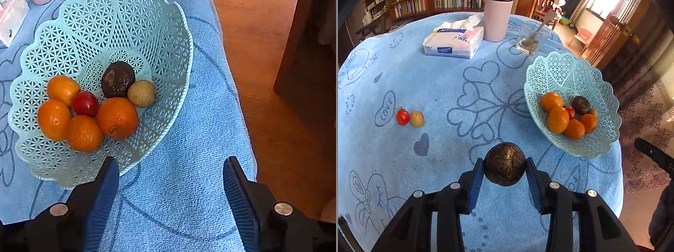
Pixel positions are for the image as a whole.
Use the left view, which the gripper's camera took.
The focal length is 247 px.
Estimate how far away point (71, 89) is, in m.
0.244
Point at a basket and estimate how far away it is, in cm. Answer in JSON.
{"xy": [124, 19], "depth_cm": 26.2}
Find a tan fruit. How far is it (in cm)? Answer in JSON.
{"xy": [142, 94], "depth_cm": 21.6}
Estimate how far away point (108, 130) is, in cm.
20.9
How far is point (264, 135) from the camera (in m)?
0.850
